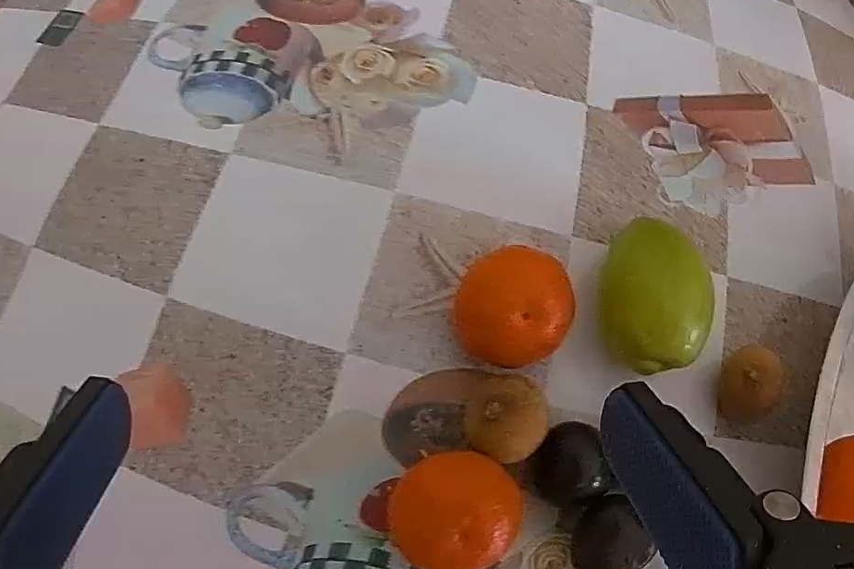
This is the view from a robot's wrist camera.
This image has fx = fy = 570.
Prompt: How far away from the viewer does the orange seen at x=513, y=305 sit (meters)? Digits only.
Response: 0.157

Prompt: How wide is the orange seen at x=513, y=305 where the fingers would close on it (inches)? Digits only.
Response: 1.4

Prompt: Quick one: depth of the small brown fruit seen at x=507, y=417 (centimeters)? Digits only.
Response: 14.9

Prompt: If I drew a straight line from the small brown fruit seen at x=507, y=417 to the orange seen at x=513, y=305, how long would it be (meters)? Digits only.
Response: 0.032

